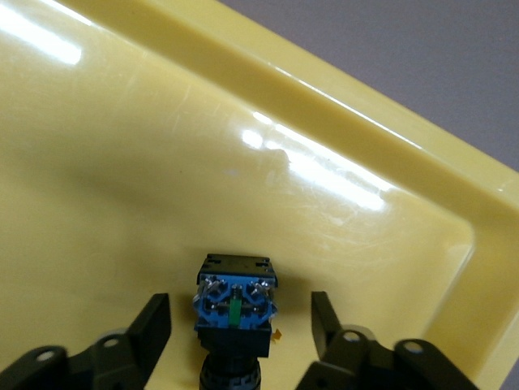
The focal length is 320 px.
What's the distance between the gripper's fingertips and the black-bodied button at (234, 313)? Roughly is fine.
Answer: 3cm.
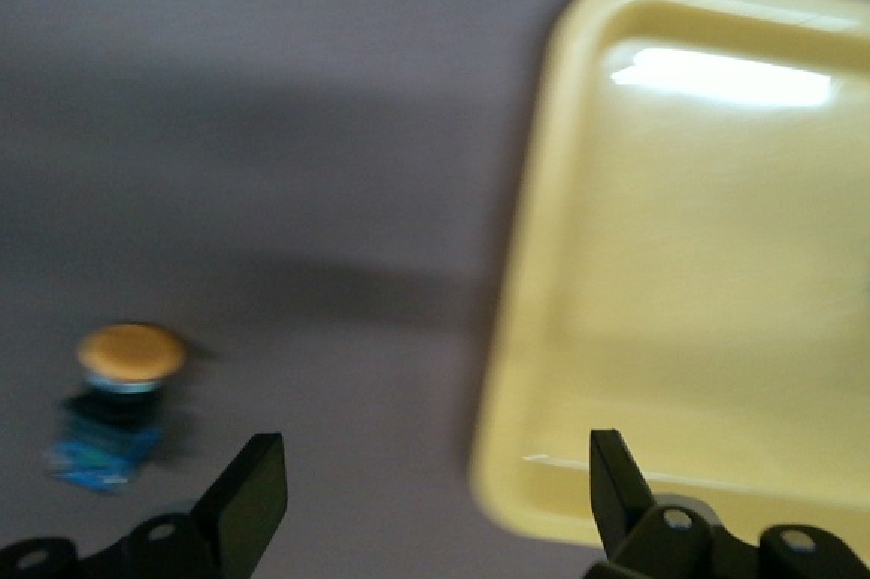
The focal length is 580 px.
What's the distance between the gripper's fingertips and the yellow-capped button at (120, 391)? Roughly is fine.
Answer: 19cm.
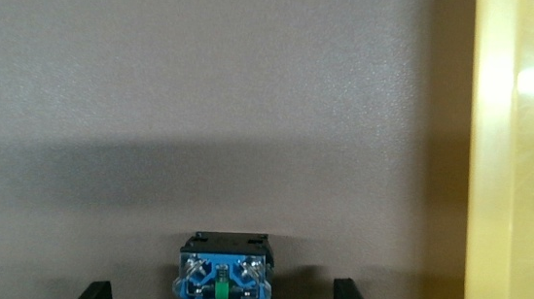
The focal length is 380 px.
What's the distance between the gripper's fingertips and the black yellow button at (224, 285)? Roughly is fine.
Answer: 3cm.
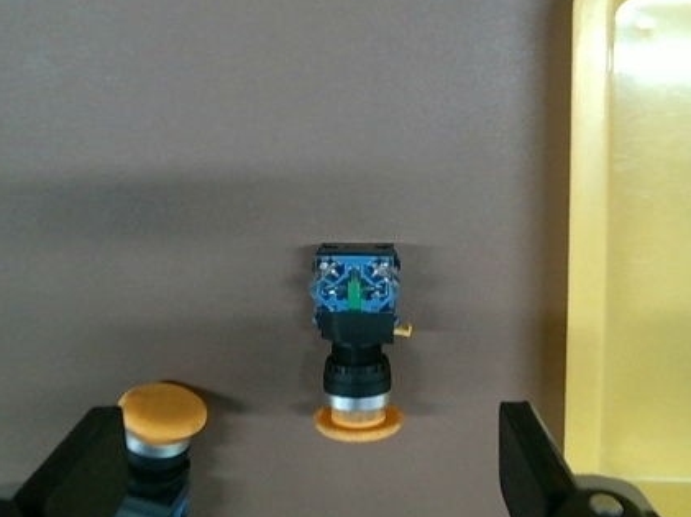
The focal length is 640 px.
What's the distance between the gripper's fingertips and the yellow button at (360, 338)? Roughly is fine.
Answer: 10cm.
